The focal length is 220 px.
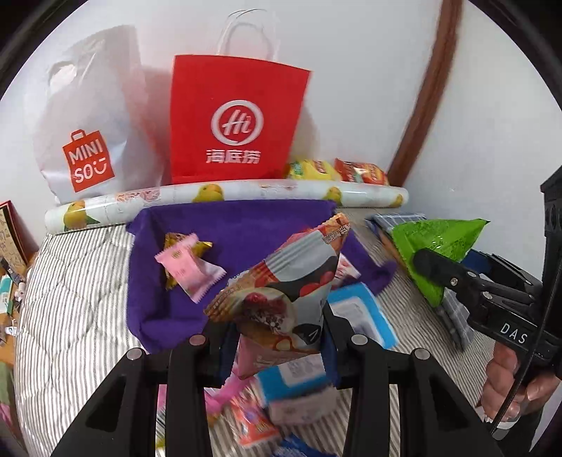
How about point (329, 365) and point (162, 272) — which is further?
point (162, 272)

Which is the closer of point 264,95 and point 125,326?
point 125,326

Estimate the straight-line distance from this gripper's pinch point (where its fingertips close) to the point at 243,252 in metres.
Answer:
0.195

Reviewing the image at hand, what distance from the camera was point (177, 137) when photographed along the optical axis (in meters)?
0.297

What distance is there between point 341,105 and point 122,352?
2.148ft

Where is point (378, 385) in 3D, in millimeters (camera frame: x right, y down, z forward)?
(32, 45, 53)

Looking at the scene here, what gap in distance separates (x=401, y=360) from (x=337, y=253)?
0.055 m

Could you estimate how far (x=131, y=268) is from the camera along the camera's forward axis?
0.209 meters

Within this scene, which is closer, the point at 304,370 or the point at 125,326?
the point at 304,370

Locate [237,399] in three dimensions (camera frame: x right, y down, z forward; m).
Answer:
(-0.036, 0.143, 0.159)

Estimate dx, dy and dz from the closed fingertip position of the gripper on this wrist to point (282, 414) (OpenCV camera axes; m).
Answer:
(0.005, 0.116, 0.016)

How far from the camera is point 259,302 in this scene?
8.5cm

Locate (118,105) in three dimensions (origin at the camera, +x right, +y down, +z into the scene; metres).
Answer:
(-0.224, -0.196, 0.194)

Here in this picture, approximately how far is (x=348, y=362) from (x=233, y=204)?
12.55 inches

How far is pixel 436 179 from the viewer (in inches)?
21.19

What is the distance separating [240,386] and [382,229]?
0.396 m

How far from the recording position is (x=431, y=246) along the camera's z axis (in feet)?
0.431

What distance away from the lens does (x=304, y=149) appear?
526 mm

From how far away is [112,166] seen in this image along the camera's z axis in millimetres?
253

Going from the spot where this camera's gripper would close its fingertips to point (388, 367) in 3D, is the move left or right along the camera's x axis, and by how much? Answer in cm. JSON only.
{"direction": "right", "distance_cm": 4.2}

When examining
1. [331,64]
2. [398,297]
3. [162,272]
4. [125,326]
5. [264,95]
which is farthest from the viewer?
[331,64]

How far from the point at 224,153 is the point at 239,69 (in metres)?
0.152

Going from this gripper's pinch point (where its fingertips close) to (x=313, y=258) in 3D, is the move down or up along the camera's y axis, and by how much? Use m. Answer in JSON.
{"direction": "up", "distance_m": 0.029}

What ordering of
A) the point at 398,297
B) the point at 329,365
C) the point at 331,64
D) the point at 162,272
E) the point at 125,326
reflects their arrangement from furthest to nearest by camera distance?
1. the point at 331,64
2. the point at 398,297
3. the point at 162,272
4. the point at 125,326
5. the point at 329,365

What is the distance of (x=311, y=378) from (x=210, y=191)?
298 mm

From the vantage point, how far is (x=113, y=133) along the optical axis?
0.219 metres

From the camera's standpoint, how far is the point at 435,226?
135 millimetres
